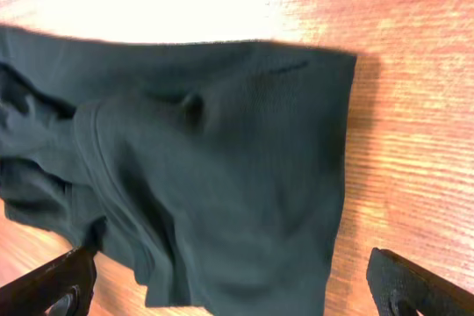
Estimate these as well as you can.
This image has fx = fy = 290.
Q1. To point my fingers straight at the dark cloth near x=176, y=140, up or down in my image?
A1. up

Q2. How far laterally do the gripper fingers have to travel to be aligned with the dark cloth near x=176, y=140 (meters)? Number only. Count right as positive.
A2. -0.030

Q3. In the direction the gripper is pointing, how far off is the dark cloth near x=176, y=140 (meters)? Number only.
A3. 0.059

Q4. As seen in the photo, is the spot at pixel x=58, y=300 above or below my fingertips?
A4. below

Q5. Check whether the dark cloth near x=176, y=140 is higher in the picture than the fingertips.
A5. yes

